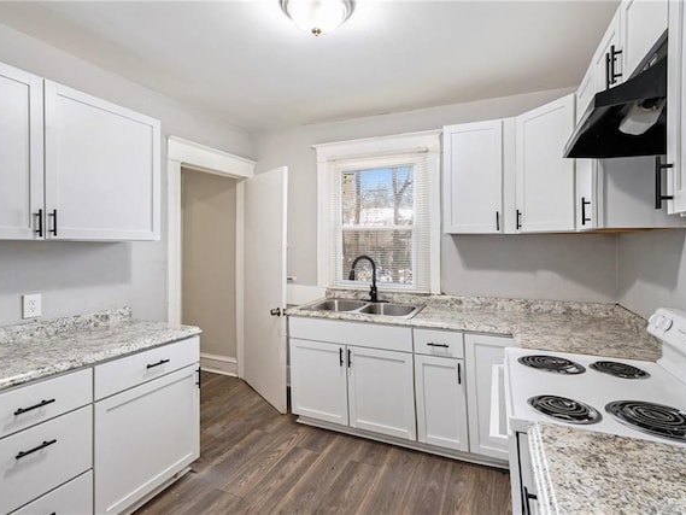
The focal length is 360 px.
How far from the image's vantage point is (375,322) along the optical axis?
2371mm

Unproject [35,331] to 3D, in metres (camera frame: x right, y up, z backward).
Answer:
(-1.60, -0.38, -1.91)

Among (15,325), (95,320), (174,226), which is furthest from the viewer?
(174,226)

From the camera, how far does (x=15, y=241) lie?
1.87m

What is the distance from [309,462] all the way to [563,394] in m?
1.67

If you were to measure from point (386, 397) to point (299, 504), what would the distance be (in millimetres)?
806

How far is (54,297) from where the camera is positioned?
2.03 metres

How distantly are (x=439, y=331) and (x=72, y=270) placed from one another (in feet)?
7.25

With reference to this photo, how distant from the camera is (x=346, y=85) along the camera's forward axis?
2463 millimetres

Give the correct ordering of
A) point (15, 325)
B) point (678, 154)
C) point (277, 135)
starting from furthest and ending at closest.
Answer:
1. point (277, 135)
2. point (15, 325)
3. point (678, 154)

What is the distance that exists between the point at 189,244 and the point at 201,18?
2.67 m

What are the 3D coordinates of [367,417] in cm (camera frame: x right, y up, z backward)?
(17, -111, -244)

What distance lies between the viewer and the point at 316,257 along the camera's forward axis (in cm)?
330

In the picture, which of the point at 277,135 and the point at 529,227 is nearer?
the point at 529,227

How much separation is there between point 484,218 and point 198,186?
3.00 metres

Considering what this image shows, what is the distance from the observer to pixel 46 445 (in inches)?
57.2

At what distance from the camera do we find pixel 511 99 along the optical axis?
2.60 m

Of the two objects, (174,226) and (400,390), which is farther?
(174,226)

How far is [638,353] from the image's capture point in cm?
151

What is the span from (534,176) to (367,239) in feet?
4.68

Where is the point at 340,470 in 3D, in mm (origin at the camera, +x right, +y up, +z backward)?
(-11, -1297, -2162)

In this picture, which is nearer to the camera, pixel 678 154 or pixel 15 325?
pixel 678 154

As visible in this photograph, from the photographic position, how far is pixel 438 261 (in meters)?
2.81
